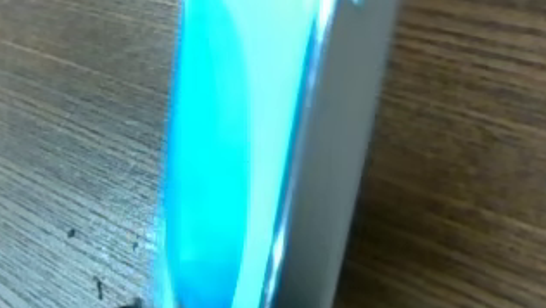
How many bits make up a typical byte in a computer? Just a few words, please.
Eight bits
Under 0.06 metres from the camera, the spot @ column 251, row 128? Answer yes or no.
No.
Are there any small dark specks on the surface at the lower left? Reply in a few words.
Yes, a few specks
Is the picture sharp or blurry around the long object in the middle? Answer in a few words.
It's blurry
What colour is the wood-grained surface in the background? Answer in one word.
Brown
Camera distance of the point at column 107, row 104?
Around 0.132 metres.
